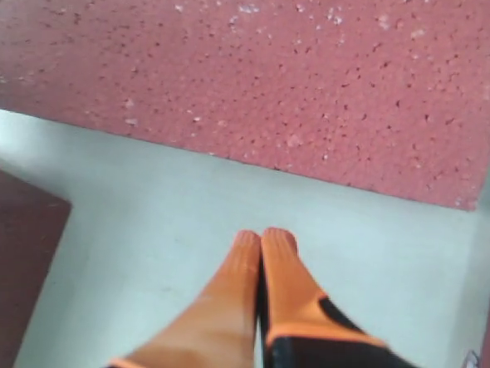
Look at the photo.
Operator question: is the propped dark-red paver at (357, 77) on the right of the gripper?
Yes.

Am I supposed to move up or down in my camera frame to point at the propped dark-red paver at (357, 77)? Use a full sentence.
In image space, the end effector points at the propped dark-red paver at (357, 77) after moving up.

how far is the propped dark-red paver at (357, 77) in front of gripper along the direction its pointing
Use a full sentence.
Along the gripper's pointing direction, the propped dark-red paver at (357, 77) lies ahead of the fingertips by 5.9 centimetres.

